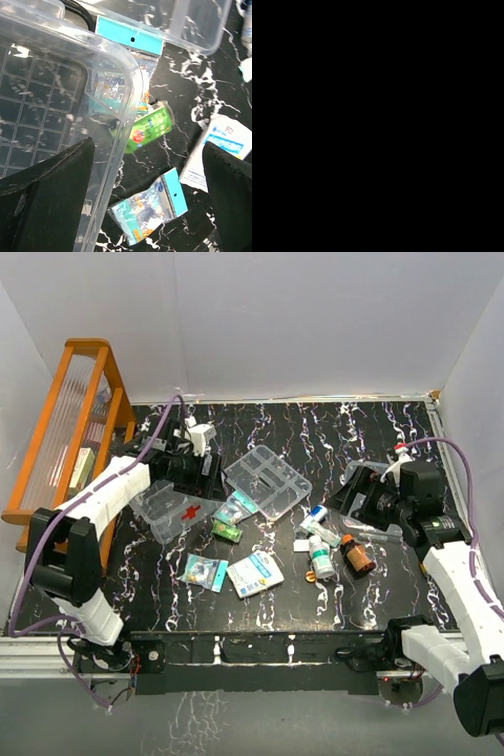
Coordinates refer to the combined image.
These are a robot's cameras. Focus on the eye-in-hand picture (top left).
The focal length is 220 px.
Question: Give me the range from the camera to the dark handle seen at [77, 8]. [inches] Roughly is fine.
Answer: 8

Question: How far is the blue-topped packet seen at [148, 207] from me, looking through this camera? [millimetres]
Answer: 288

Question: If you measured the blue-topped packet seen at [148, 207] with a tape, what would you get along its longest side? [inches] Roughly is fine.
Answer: 4

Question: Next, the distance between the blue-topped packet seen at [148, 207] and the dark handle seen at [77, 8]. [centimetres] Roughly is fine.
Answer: 24

